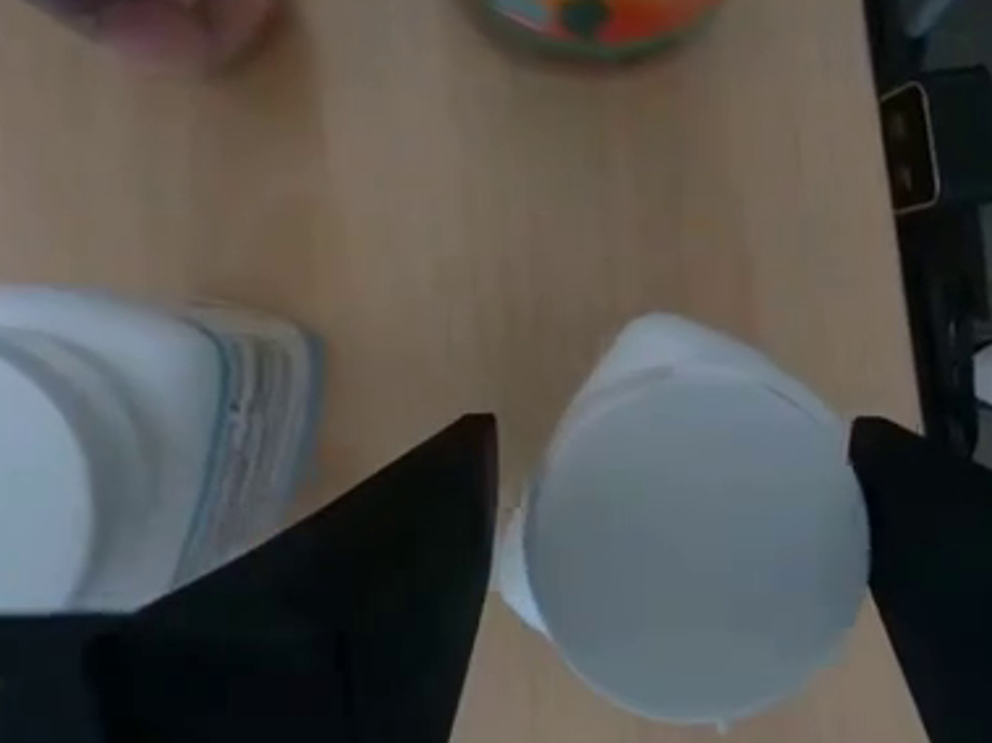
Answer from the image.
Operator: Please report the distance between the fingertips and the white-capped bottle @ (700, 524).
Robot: 1.9 centimeters
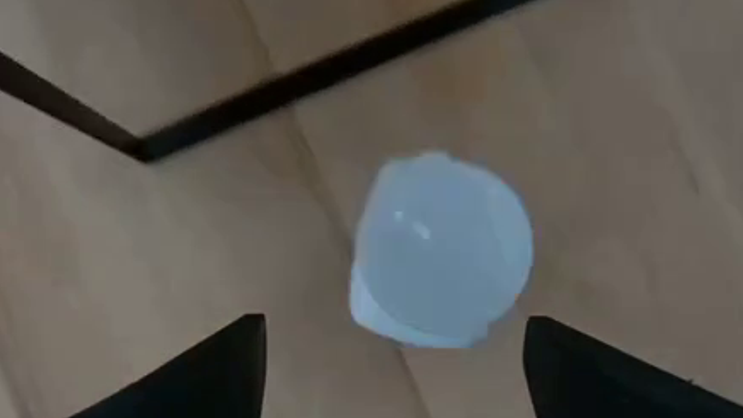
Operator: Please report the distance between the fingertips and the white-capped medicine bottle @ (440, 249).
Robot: 2.3 centimeters
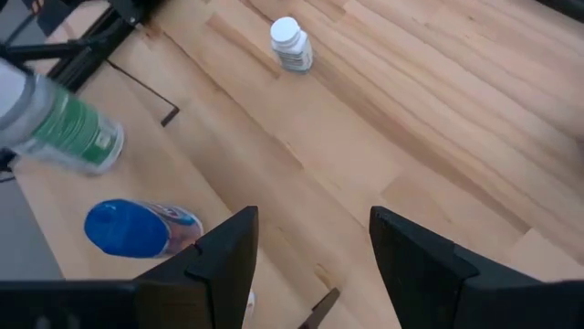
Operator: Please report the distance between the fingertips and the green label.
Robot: 25.0 centimeters
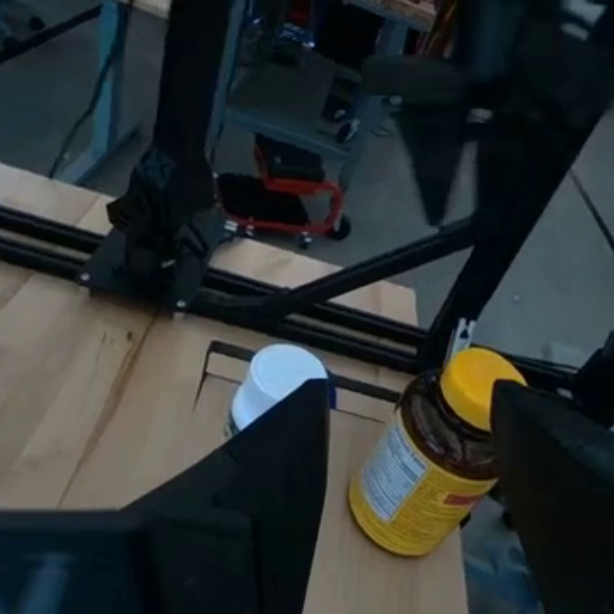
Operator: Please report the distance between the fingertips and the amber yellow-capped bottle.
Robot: 19.6 centimeters
